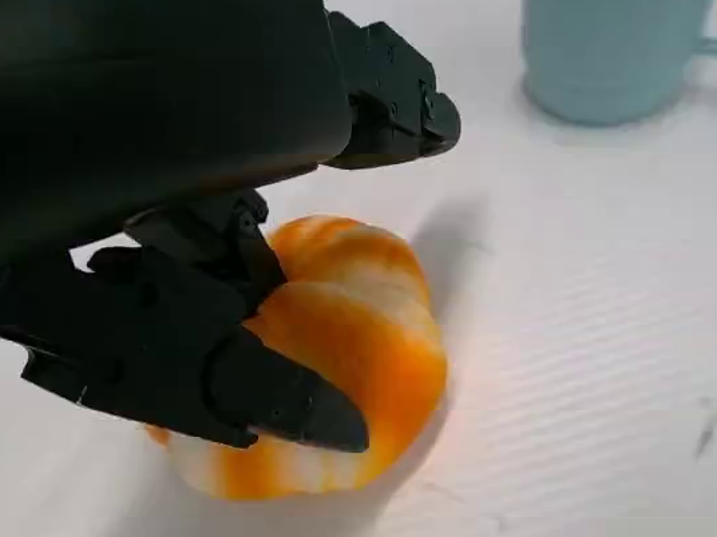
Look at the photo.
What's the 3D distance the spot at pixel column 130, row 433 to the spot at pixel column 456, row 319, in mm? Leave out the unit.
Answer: 136
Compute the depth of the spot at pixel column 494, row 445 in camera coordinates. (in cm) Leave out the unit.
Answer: 17.4
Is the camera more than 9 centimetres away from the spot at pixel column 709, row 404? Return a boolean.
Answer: true
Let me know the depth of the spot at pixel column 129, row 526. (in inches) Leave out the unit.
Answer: 7.1
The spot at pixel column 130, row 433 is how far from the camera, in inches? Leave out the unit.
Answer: 8.1
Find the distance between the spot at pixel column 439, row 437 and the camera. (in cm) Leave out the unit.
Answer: 17.9
